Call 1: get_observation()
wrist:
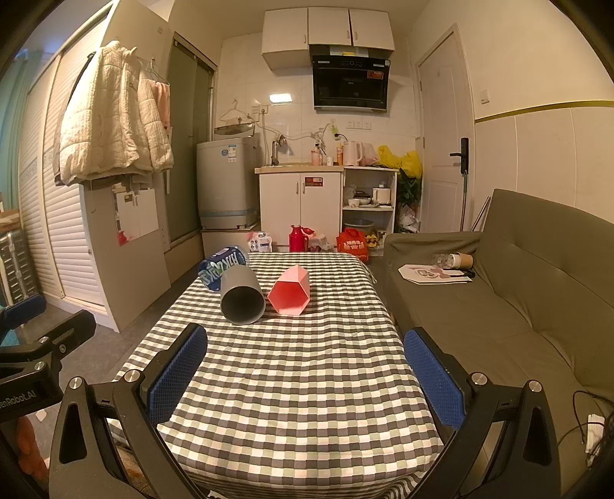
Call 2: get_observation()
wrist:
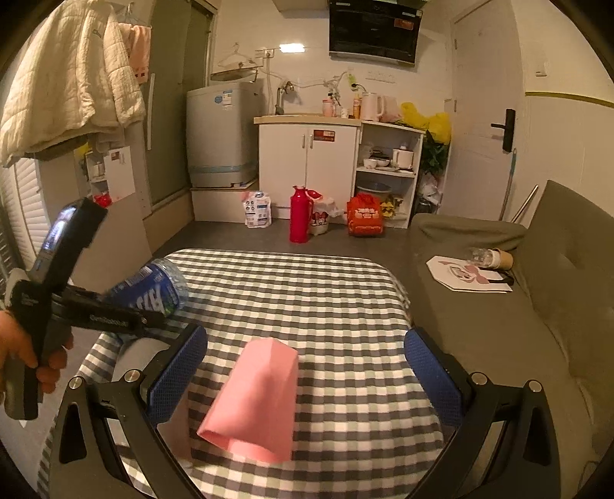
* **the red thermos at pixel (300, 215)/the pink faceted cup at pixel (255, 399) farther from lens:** red thermos
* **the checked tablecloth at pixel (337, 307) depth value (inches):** 11.6
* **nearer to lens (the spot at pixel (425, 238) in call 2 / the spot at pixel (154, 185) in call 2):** spot at pixel (425, 238) in call 2
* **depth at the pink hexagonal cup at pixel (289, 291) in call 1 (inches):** 15.2
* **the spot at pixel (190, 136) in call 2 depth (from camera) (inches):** 56.6
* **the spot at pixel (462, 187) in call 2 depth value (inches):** 55.3
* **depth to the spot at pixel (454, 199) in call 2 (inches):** 60.3
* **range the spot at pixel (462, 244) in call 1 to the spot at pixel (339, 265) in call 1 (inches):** 34.0
